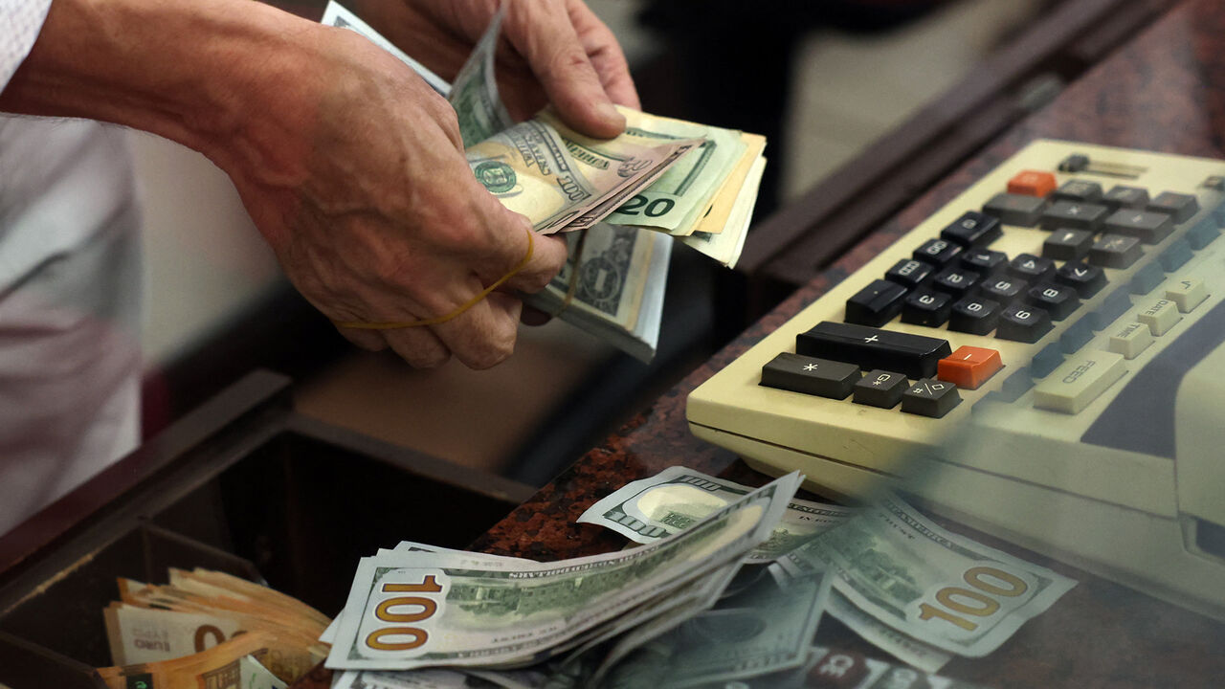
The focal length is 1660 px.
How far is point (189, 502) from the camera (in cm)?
58.4
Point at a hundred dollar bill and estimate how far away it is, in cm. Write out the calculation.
Position in the image: (529, 594)
Endpoints: (335, 646), (779, 518)
Apparent span = √((779 − 335)² + (646 − 518)²) = 462 px
Physical span ≈ 12.6 cm
Depth = focal length × physical span ÷ apparent span = 1660 × 12.6 ÷ 462 = 45.3 cm
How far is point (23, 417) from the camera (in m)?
0.733
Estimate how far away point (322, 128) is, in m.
0.492
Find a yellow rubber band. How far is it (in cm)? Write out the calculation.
Position in the image: (451, 314)
Endpoints: (338, 326), (529, 260)
Apparent span = √((529 − 338)² + (326 − 260)²) = 202 px
Physical span ≈ 6.8 cm
Depth = focal length × physical span ÷ apparent span = 1660 × 6.8 ÷ 202 = 55.9 cm
